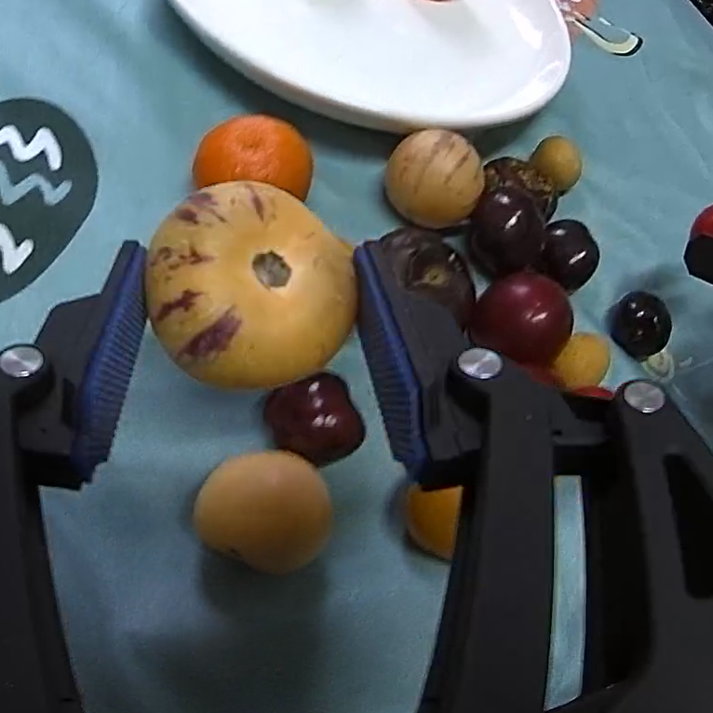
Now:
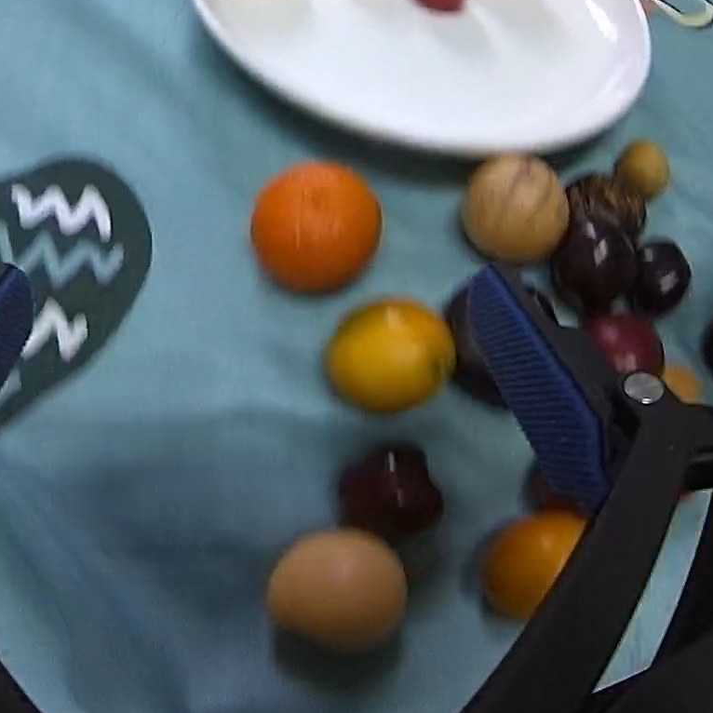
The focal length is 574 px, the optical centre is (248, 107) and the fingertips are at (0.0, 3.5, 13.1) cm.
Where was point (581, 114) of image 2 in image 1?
[500, 102]
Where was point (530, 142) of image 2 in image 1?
[451, 119]
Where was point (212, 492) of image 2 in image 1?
[145, 407]
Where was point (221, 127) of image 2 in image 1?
[170, 83]
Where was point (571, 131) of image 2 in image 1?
[490, 115]
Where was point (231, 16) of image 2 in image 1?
out of view
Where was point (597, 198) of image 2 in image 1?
[512, 177]
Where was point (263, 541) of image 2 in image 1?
[192, 460]
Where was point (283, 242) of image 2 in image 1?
[221, 178]
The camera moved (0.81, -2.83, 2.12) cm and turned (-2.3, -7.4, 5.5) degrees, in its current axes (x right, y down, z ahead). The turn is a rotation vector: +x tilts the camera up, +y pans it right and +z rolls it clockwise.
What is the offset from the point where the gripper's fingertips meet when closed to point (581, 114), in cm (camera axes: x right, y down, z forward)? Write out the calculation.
In image 1: (500, 102)
Lens distortion: large, but it mostly cancels out here
Without the rotation = (500, 102) rotated by (2.3, 7.4, -5.5) degrees = (592, 48)
Parallax in y = 48 − 114 = -66 px
Pixels from centre = 48 − 107 = -59 px
Depth = (focal length × move down − pixels from centre × move ahead) / parallax = (574 × (-2.83) − (-59) × 2.12) / (-66) = (-1624.42 − (-125.08)) / (-66) = -1499.34 / (-66) = 22.7 cm
Right of the camera ≈ 15.0 cm
Down from the camera ≈ 0.3 cm
Offset = (right, down, depth) − fingertips = (15.0, 0.3, 22.7) − (0.0, 3.5, 13.1) = (15.0, -3.2, 9.6) cm
Between the fingers? no
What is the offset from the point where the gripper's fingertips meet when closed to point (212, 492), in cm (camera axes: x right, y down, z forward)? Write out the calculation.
In image 1: (145, 407)
Lens distortion: too large to triangulate
Depth by eye ≈ 14.9 cm
Right of the camera ≈ -1.1 cm
Down from the camera ≈ 12.0 cm
Offset = (right, down, depth) − fingertips = (-1.1, 12.0, 14.9) − (0.0, 3.5, 13.1) = (-1.1, 8.5, 1.8) cm
Between the fingers? no
